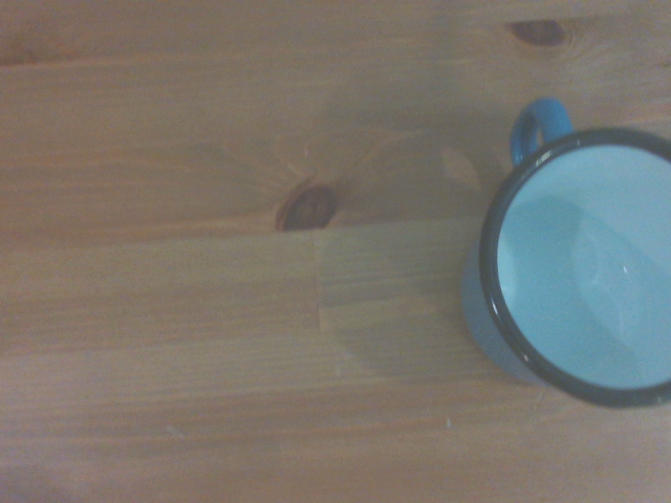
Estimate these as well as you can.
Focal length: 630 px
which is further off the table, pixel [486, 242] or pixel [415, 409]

pixel [486, 242]

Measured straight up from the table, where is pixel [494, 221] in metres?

0.08

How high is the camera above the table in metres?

0.29

